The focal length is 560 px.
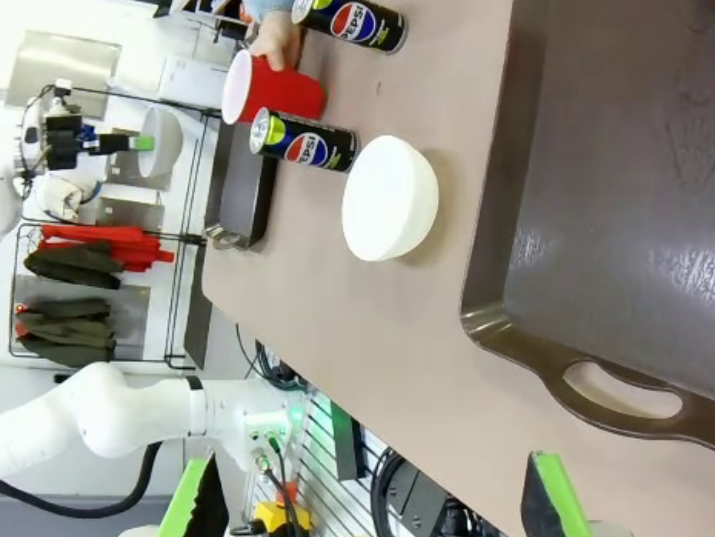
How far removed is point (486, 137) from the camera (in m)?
0.45

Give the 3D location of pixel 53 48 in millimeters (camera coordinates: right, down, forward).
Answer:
(-2274, -1687, 3550)

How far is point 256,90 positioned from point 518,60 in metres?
0.36

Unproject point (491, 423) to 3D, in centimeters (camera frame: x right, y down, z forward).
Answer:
(10.2, 11.7, 40.4)

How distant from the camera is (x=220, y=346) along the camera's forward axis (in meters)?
4.09

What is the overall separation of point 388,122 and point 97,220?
12.591 feet

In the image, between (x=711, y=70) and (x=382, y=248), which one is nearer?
(x=711, y=70)

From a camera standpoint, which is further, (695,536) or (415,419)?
(415,419)

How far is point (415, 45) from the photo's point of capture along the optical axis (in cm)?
55.0

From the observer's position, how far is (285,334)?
74.5 cm

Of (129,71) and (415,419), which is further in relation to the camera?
(129,71)

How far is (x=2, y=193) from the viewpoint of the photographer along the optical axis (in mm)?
725

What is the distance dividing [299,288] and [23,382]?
4.30 metres

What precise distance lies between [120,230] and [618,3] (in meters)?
3.85

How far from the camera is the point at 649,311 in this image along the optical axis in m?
0.30

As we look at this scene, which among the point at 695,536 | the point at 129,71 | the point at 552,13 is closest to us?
the point at 695,536

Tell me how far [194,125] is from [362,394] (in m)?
3.86

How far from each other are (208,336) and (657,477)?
14.255ft

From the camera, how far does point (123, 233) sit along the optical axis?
146.02 inches

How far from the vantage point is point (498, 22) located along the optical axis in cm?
44.1

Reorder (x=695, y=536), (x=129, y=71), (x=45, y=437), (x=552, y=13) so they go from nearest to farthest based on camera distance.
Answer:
(x=695, y=536), (x=552, y=13), (x=45, y=437), (x=129, y=71)

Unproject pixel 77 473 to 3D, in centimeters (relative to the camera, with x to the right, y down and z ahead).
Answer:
(-250.8, 177.9, 430.9)

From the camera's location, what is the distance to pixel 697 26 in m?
0.28
